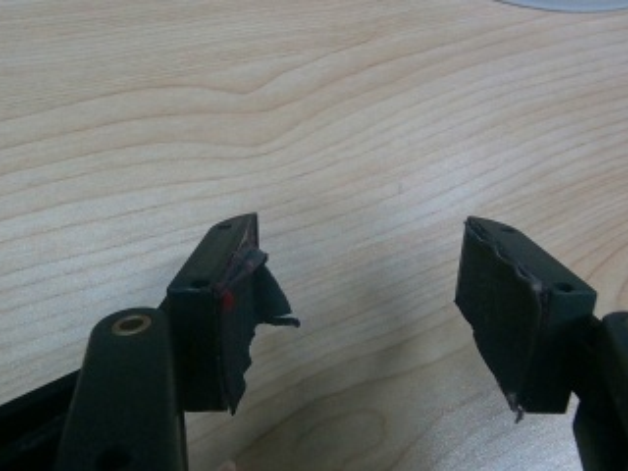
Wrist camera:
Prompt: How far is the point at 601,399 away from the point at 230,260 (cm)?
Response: 6.5

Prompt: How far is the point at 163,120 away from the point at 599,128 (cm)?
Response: 16.5

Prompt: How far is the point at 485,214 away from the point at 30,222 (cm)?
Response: 14.4

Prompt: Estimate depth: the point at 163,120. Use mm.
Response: 150

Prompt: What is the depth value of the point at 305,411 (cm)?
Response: 11.1

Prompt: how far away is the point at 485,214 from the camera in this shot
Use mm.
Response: 142

